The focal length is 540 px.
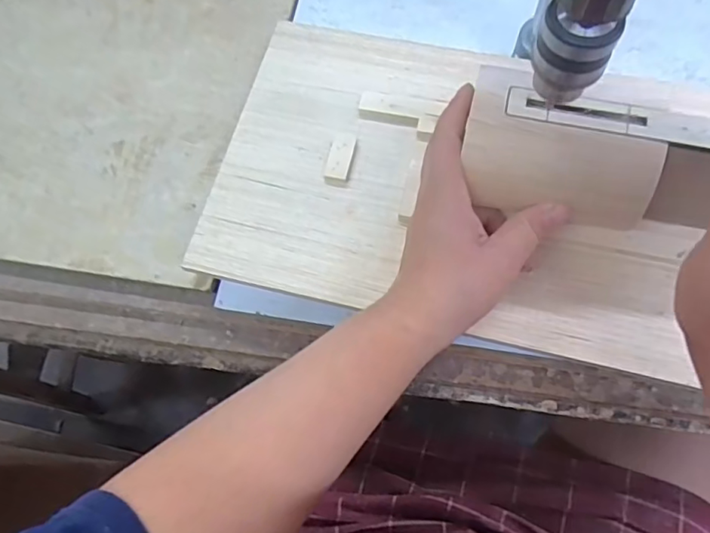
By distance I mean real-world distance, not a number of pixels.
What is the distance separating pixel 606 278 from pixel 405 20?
27.4 cm

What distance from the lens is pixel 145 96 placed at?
0.435m

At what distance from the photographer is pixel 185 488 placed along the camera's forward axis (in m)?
0.235

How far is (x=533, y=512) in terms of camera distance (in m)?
0.407

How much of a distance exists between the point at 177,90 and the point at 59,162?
0.343 feet

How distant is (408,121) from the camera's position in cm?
38.2

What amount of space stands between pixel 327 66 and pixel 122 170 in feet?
0.565

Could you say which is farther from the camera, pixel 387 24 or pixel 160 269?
pixel 387 24

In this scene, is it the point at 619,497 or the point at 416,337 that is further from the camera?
the point at 619,497

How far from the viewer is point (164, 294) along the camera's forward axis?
39.0 centimetres

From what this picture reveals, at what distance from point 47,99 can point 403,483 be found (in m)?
0.418

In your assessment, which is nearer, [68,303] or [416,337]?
[416,337]

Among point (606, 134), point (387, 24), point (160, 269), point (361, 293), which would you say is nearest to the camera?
point (606, 134)

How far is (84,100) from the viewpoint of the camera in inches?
17.10

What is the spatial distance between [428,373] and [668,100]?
21.7 cm

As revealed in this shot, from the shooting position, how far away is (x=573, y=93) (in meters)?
0.259

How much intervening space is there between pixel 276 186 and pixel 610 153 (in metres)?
0.210

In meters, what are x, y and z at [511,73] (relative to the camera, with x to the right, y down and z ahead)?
(0.084, -0.104, 0.289)

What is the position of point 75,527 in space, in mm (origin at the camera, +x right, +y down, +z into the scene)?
(-109, 102, 214)

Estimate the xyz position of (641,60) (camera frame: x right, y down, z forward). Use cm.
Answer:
(23.0, -16.5, 42.9)

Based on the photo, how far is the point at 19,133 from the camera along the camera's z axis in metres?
0.431

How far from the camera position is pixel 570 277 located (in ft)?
1.092

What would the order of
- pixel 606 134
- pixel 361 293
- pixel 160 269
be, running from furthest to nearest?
pixel 160 269 → pixel 361 293 → pixel 606 134
